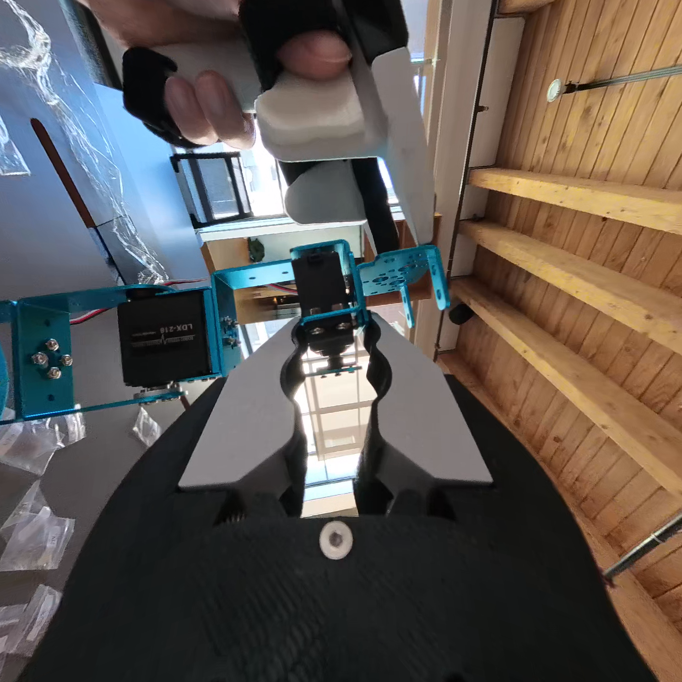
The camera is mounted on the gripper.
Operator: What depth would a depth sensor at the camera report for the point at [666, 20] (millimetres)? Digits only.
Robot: 1559
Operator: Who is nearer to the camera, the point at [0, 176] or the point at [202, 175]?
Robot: point at [0, 176]
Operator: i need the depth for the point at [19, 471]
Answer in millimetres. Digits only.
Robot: 254
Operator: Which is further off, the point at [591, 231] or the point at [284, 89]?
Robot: point at [591, 231]
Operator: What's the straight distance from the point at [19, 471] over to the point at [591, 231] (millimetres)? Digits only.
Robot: 2995
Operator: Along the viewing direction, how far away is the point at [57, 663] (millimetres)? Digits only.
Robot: 41
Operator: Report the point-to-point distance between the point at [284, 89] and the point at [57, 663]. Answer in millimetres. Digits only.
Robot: 155
